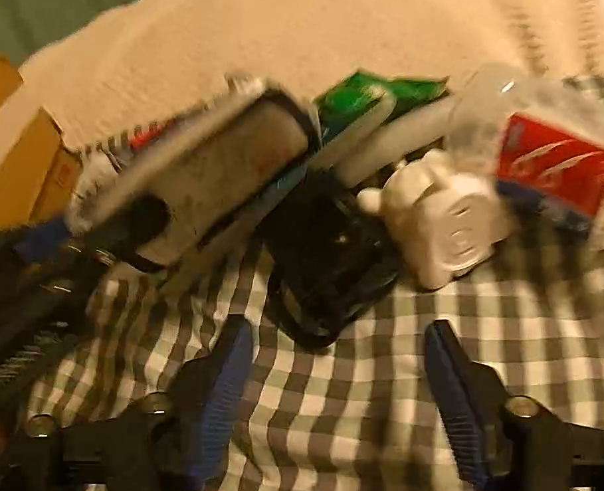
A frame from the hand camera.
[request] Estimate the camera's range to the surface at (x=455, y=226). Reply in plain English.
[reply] In camera coordinates, the surface at (x=455, y=226) has a depth of 0.161 metres.
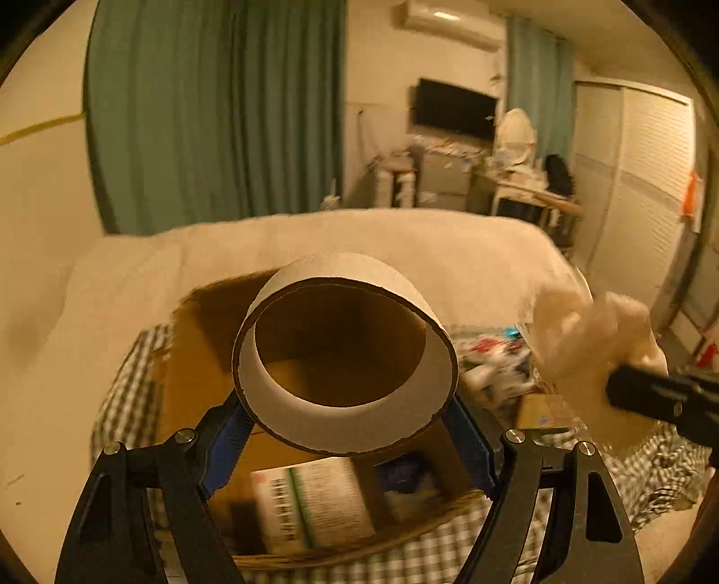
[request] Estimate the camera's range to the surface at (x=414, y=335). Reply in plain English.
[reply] In camera coordinates, the surface at (x=414, y=335) has a depth of 0.262 metres.
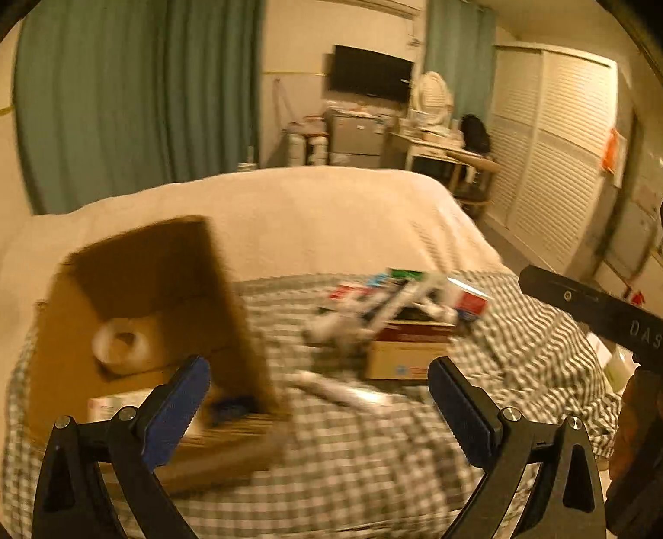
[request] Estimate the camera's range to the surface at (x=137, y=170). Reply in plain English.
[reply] In camera coordinates, the surface at (x=137, y=170) has a depth of 1.438 metres.
